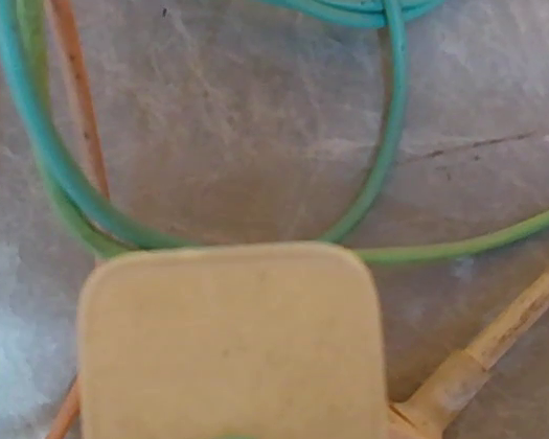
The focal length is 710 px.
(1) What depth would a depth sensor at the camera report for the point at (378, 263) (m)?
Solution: 0.156
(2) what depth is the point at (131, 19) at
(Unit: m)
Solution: 0.153
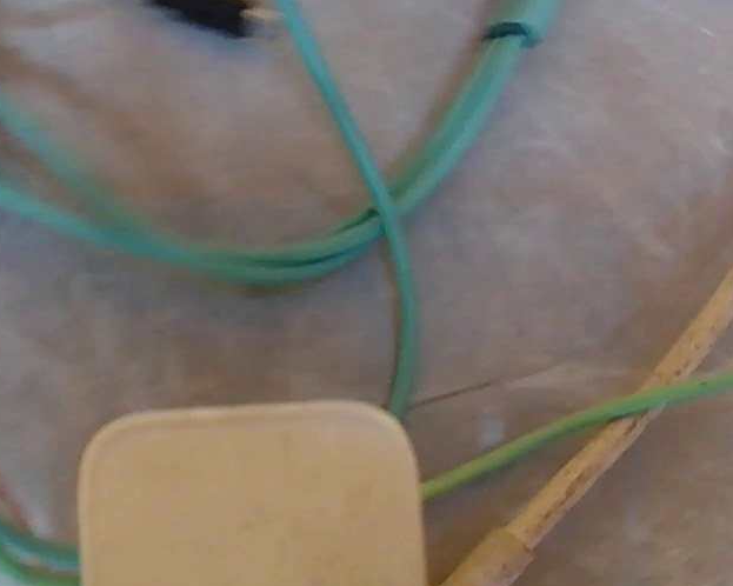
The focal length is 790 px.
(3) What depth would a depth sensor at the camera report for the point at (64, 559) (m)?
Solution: 0.141
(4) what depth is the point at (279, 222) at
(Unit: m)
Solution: 0.161
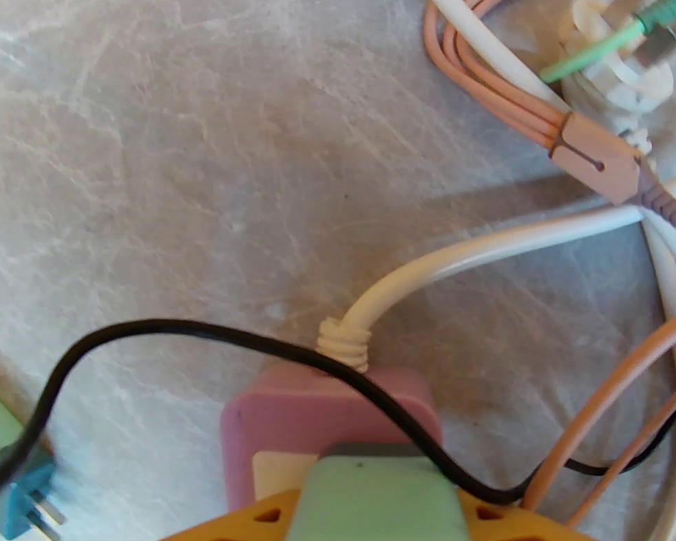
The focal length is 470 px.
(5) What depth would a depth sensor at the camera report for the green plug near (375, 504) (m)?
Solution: 0.065
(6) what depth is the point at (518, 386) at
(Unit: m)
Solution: 0.118
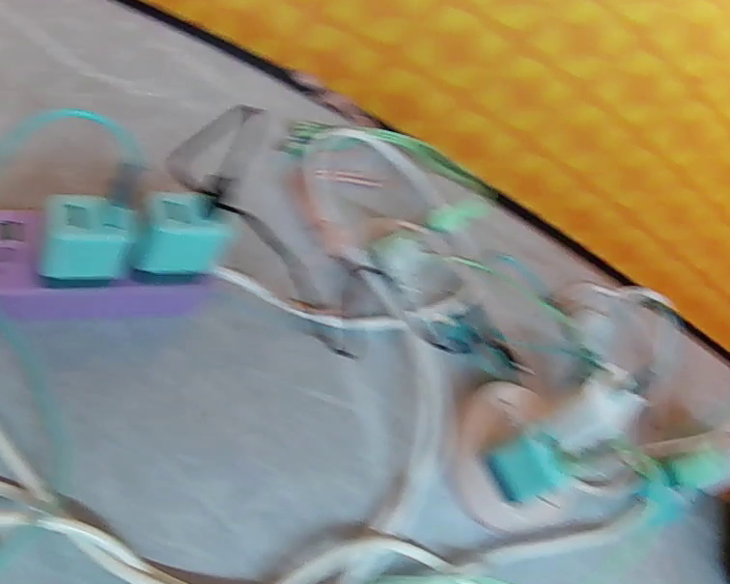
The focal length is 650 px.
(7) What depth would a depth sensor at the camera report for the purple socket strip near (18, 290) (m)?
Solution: 0.279
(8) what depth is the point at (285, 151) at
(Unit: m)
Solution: 0.474
